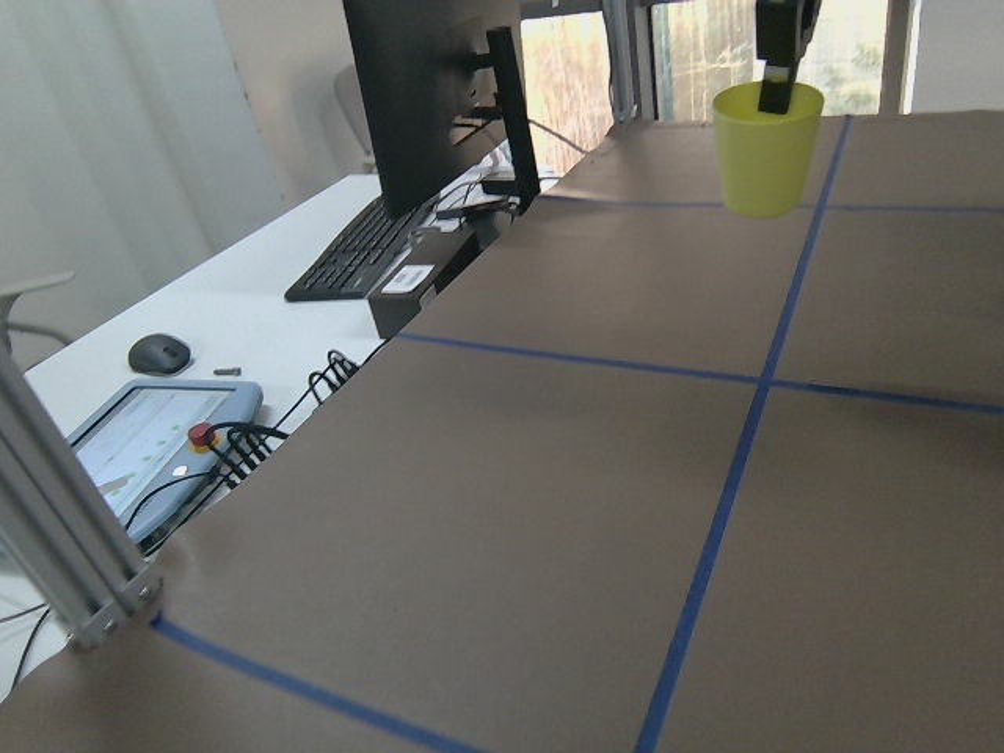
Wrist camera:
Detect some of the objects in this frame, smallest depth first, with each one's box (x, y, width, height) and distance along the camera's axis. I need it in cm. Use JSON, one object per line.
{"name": "black computer monitor", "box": [344, 0, 196, 215], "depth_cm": 84.0}
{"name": "black box", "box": [367, 229, 113, 110], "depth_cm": 88.6}
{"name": "black computer mouse", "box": [127, 333, 64, 43], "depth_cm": 90.2}
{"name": "black keyboard", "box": [286, 196, 149, 105], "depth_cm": 105.6}

